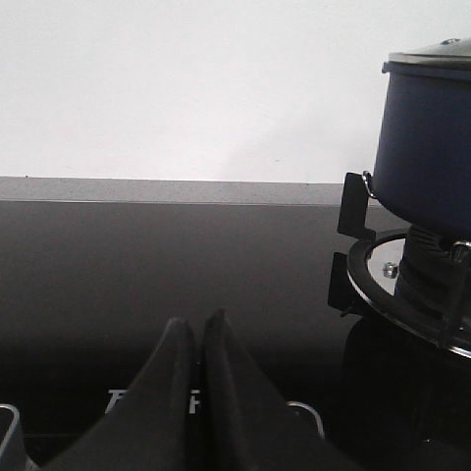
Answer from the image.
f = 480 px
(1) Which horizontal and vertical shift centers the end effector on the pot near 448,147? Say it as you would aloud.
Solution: Right thirteen centimetres / up two centimetres
